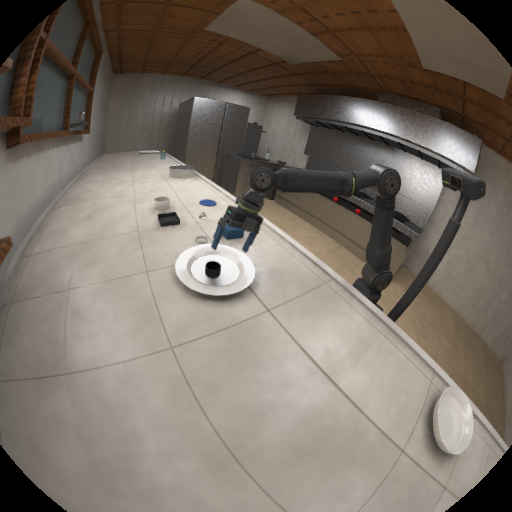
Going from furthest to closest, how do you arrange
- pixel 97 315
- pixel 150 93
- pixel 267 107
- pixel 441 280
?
pixel 267 107 > pixel 150 93 > pixel 441 280 > pixel 97 315

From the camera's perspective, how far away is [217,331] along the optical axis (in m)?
0.46

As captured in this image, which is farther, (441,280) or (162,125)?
(162,125)

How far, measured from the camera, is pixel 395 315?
0.65 meters

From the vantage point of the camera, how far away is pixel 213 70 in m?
3.16

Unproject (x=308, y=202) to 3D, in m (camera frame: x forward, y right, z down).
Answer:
(3.813, 1.101, -1.122)

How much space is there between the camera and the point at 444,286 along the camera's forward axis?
256.6cm

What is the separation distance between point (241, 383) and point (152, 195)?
4.097 feet

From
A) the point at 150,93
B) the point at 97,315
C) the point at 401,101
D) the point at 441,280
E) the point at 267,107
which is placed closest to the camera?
the point at 97,315

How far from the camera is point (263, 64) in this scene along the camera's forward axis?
258.8 cm

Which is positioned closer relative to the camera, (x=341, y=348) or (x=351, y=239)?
(x=341, y=348)

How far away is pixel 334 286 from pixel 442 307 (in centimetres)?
377.4

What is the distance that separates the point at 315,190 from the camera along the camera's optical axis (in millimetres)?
500

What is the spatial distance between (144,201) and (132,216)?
0.757 ft

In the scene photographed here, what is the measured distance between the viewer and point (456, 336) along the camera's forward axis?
1.74 meters

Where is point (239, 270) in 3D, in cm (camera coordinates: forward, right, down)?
(67.9, -5.9, 5.2)

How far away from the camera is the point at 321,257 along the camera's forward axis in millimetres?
2841

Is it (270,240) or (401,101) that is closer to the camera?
(270,240)

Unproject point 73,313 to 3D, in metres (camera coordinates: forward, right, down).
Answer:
(0.355, -0.525, 0.166)

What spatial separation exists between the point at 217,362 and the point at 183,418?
15.8cm

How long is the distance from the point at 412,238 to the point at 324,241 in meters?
1.59

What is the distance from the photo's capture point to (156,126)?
4.13 m

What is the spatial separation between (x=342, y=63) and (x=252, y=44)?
1.50m
